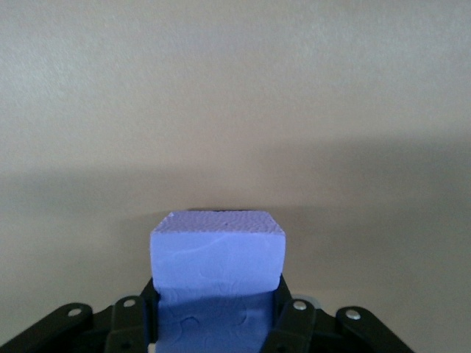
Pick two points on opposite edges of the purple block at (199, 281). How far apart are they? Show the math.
Physical size: about 5.3 cm
Opposite edges: (154, 281), (278, 281)
Apparent size = 278 - 154 = 124 px
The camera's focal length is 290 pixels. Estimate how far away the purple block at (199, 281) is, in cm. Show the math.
Depth = focal length * physical size / apparent size = 290 * 5.3 / 124 = 12.4 cm
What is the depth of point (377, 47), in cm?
16.4
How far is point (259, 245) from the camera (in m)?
0.12
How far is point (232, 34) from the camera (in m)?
0.16
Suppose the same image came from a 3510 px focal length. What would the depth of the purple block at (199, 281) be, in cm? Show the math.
Depth = focal length * physical size / apparent size = 3510 * 5.3 / 124 = 150.0 cm
